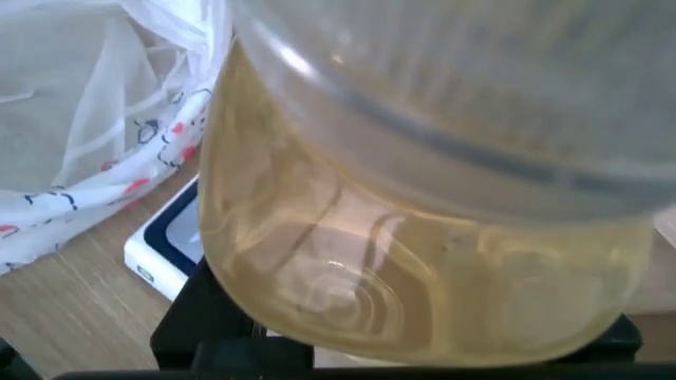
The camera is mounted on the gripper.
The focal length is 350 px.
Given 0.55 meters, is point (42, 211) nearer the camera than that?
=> yes
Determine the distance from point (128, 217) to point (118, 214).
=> about 0.009 meters
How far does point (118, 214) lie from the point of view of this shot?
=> about 0.316 meters
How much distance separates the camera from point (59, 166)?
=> about 0.305 meters
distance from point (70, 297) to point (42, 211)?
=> about 0.088 meters
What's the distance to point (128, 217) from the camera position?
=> about 0.318 meters
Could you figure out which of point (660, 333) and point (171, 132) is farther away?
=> point (660, 333)
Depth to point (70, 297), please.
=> about 0.275 meters
